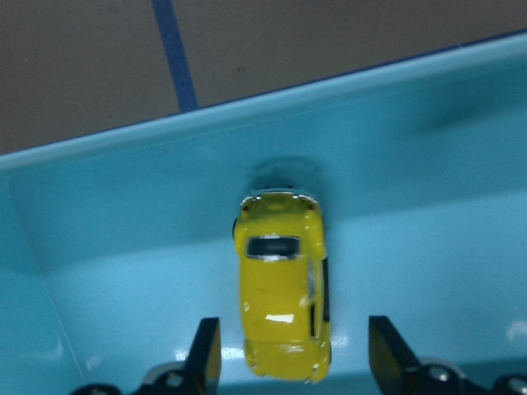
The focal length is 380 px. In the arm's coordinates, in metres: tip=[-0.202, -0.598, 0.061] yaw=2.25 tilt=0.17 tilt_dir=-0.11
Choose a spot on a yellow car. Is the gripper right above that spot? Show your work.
Yellow car: pixel (278, 226)
Going straight down, the gripper lands at: (295, 306)
Gap right in the picture: about -0.008 m
Gap up in the picture: about 0.038 m
Picture right, in the arm's axes = (cos(yaw), sin(yaw)) = (cos(2.25), sin(2.25)) = (-0.628, 0.778)
Picture up, in the arm's axes = (-sin(yaw), cos(yaw)) = (-0.778, -0.628)
Move = gap right * picture right + gap up * picture up = -0.008 * (-0.628, 0.778) + 0.038 * (-0.778, -0.628) = (-0.025, -0.030) m
Goal = tip + move = (-0.202, -0.598) + (-0.025, -0.030) = (-0.227, -0.628) m
Distance to move = sqrt((-0.025)^2 + (-0.030)^2) = 0.039 m
Lined up (within 0.02 m)? 0.039 >= 0.02, so no
